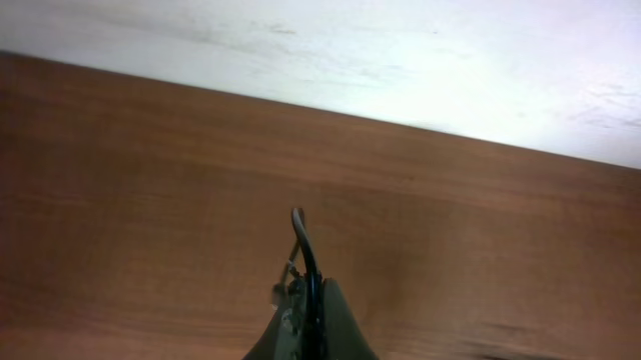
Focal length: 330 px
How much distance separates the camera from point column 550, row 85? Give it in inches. 20.6 in
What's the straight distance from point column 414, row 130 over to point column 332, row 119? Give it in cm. 17.2 cm
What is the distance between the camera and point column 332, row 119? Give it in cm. 64.0 cm
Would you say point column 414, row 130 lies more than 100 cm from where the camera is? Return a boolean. false
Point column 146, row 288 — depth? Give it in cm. 47.2 cm
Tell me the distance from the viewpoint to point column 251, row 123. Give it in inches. 23.8 in
